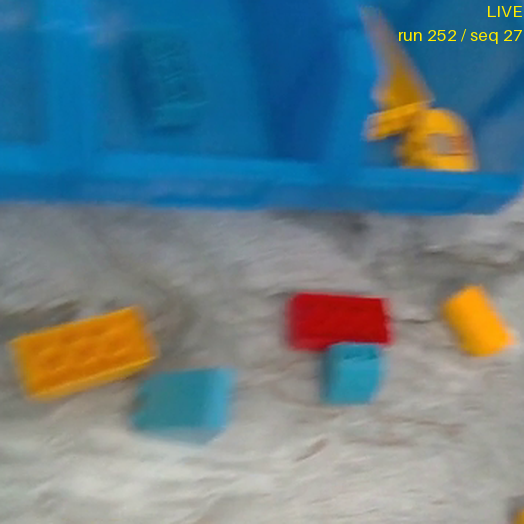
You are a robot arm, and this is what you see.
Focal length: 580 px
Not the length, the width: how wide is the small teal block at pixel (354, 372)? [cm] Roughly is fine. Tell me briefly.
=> My estimate is 4 centimetres.
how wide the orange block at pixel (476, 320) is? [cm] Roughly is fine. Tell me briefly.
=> Approximately 3 centimetres.
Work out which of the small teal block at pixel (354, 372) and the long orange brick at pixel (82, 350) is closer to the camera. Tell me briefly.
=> That would be the long orange brick.
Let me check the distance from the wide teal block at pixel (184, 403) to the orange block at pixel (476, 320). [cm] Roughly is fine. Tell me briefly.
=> Around 21 centimetres, point to point.
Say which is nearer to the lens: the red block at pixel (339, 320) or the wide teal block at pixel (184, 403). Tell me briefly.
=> The wide teal block is the nearer one.
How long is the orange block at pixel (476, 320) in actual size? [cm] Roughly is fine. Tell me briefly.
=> I'd say 5 centimetres.
